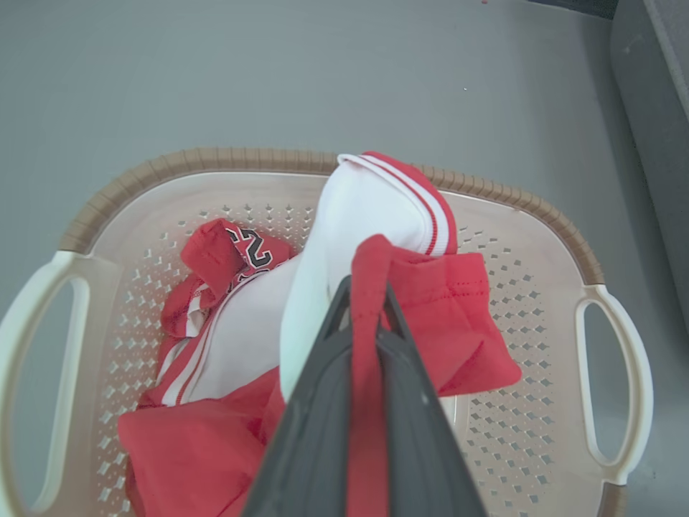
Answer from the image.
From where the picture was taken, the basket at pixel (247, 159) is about 183 mm away.
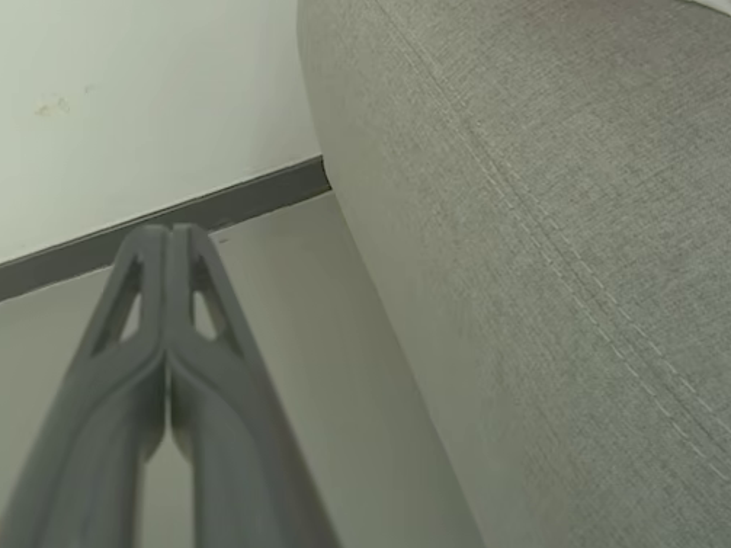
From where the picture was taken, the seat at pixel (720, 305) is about 227 mm away.
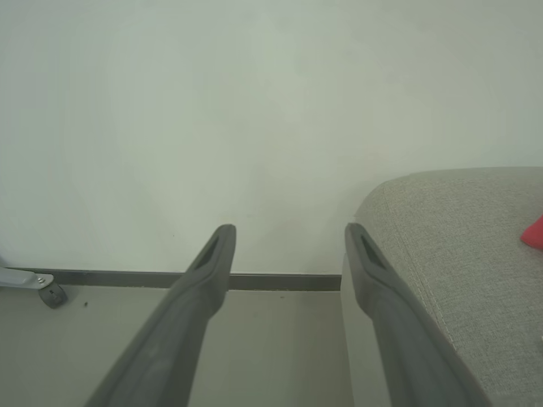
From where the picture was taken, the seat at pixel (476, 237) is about 229 mm away.
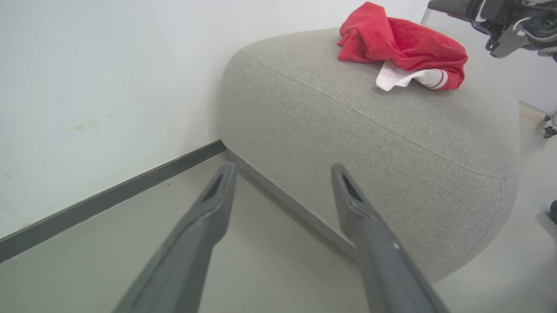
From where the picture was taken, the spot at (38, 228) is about 409 mm away.
